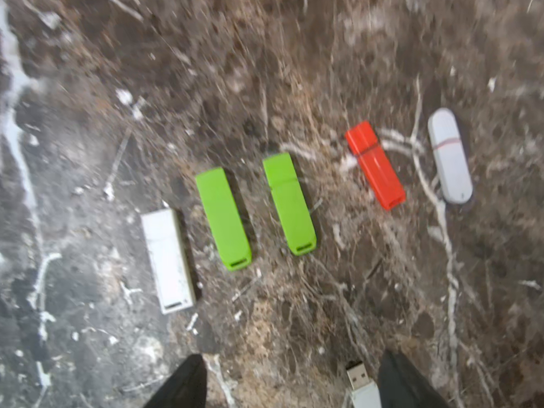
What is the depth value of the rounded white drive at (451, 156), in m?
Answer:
~0.178 metres
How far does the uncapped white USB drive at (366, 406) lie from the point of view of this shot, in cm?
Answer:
~16.6 centimetres
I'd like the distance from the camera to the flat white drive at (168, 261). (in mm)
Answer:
~170 millimetres
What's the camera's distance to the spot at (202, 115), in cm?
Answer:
~18.5 centimetres
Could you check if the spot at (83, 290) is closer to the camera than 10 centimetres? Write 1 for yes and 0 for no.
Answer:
0
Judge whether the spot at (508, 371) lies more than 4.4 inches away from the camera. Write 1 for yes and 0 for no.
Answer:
1
